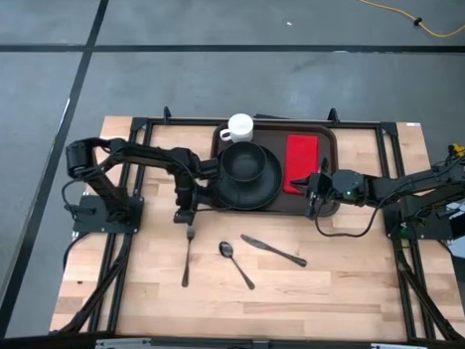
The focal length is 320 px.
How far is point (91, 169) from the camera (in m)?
0.69
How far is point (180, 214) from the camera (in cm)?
90.1
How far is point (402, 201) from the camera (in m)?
0.93
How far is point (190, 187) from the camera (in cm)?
92.6
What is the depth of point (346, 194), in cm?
79.9
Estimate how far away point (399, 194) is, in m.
0.80
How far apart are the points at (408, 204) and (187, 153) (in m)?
0.64
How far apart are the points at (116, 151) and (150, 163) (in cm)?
9.3
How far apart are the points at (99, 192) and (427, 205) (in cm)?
87.4
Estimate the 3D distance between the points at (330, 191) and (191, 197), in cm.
40.4
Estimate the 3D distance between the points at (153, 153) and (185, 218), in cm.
21.7
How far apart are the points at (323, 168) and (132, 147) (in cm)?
51.1
